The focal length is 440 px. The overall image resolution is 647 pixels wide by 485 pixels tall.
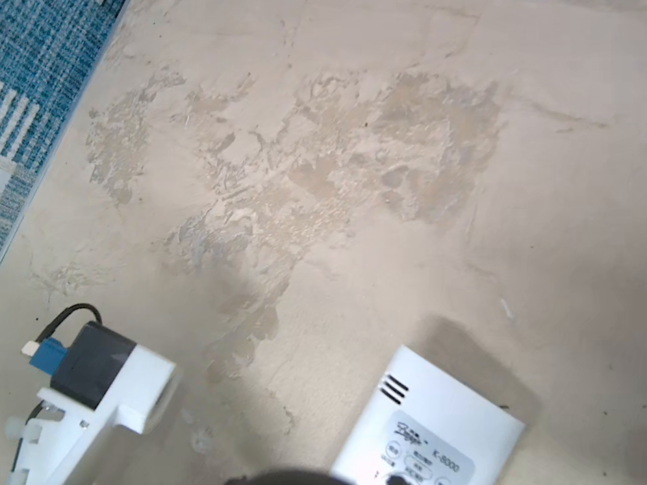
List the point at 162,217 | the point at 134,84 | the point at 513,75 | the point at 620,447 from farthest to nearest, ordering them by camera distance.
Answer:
the point at 134,84 > the point at 162,217 > the point at 513,75 > the point at 620,447

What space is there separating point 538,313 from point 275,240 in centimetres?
14.9

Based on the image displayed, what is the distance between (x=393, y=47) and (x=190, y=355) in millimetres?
220

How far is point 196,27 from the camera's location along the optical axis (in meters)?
0.40

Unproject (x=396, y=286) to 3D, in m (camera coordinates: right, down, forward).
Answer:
(0.036, 0.021, 0.222)

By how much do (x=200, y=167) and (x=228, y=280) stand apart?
0.317 ft

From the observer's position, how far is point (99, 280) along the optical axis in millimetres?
343

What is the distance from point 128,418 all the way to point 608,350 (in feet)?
0.65

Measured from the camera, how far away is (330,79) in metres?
0.29

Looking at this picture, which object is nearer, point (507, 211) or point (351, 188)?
point (507, 211)

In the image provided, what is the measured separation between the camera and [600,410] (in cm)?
16.7

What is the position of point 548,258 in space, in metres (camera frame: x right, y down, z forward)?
(0.098, 0.007, 0.194)

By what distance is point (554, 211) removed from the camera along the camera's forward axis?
200 mm

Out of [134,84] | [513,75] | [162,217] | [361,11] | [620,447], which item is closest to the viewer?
[620,447]

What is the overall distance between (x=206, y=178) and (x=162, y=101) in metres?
0.11

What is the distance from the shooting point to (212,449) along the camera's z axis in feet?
0.79

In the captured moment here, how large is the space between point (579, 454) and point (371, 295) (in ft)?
0.35

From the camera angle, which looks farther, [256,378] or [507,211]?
[256,378]

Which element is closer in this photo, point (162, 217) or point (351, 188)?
point (351, 188)

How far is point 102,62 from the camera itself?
1.524ft

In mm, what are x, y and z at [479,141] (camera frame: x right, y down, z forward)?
(80, -48, 229)

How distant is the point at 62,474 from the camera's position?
0.553 ft

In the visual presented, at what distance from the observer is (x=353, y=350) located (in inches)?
8.73
